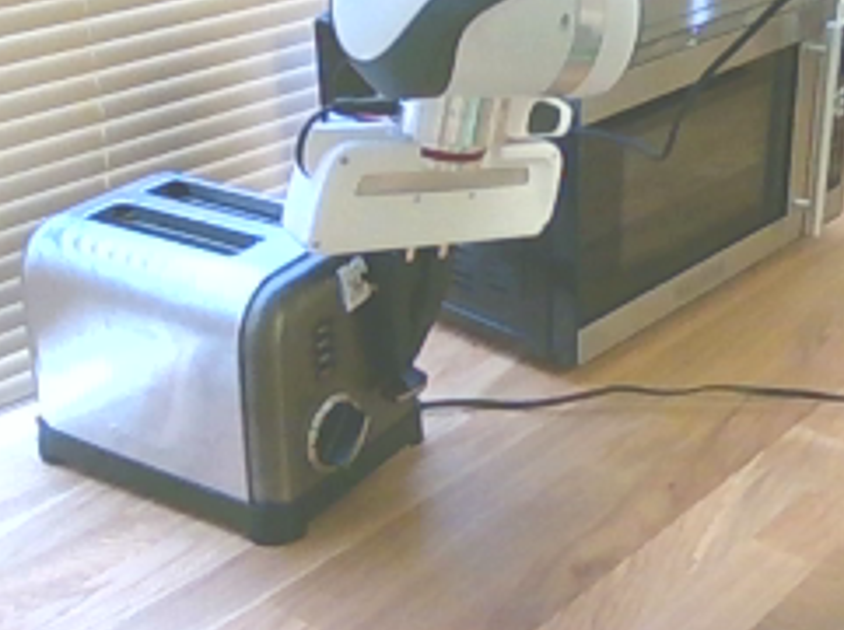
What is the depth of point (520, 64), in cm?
76.3
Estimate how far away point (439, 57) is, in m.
0.727
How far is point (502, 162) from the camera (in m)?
0.940
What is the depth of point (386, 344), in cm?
97.8
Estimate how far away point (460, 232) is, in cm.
94.5
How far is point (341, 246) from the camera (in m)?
0.889
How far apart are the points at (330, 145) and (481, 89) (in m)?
0.131
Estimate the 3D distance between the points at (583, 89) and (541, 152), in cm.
14.1
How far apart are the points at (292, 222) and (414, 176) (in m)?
0.084
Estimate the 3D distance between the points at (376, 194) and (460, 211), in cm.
7.1
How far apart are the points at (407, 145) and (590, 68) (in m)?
0.148
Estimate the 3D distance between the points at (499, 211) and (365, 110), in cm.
13.0
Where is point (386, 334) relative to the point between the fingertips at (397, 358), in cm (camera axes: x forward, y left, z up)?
-1.3, 0.6, 1.7
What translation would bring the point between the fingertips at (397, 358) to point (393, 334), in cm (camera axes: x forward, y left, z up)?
-2.1, 0.0, 1.7
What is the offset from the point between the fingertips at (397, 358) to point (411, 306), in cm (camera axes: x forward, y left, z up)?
-3.0, -1.2, 3.6
